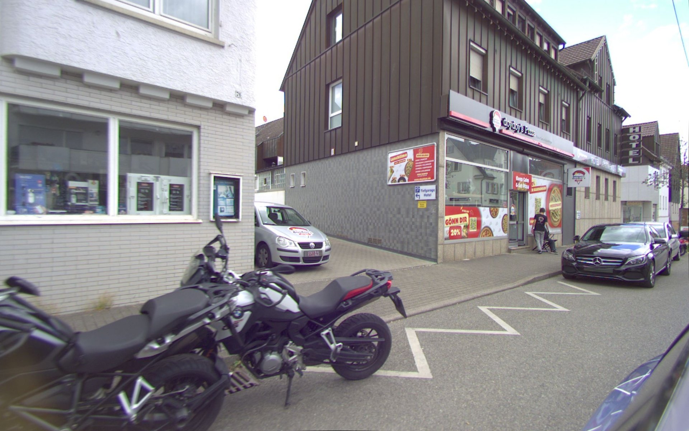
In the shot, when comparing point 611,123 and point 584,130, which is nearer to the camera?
point 584,130

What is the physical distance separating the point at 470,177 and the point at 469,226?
359 centimetres

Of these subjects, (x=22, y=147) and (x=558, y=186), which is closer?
(x=22, y=147)

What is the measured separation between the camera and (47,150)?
7.26m

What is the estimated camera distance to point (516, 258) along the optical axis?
1147 centimetres

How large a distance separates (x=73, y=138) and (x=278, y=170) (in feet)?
40.9

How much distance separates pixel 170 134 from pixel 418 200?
6.97 meters

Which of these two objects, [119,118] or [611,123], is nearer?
[119,118]

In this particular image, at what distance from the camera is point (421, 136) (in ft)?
35.6

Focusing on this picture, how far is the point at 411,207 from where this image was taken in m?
11.1

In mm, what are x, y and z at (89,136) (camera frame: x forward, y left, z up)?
(7757, 5461, 1571)

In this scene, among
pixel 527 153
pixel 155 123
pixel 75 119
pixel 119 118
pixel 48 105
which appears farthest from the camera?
pixel 527 153

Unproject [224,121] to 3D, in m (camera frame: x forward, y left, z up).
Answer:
(6.03, 1.96, 1.46)

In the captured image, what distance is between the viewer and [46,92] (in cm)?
449

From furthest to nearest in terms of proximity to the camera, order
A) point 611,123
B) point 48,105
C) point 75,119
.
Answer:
point 611,123
point 75,119
point 48,105

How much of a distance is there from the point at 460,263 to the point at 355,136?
6.02m

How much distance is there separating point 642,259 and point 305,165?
12.6 m

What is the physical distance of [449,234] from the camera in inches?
414

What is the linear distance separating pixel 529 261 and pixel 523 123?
496cm

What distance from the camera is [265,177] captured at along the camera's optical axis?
21.6 metres

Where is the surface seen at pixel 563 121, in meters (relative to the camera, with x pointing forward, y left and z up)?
(16.66, -10.46, 4.02)

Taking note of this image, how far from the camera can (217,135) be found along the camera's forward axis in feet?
19.5

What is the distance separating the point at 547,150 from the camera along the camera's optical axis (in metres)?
15.7
